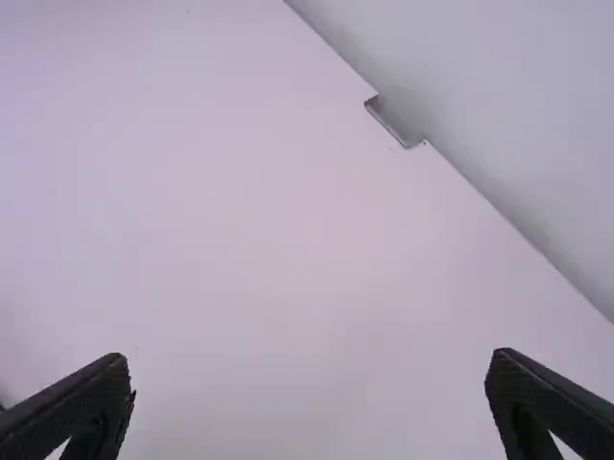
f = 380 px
The distance from the camera to the spot at pixel 513,402 is 8.3cm.
Of the spot at pixel 145,379 and the spot at pixel 317,42, the one nearer the lens is the spot at pixel 145,379.
From where the picture was taken, the spot at pixel 27,130 is about 24.6cm away.
The distance from the camera to the spot at pixel 423,217 comes out to 31.9cm.
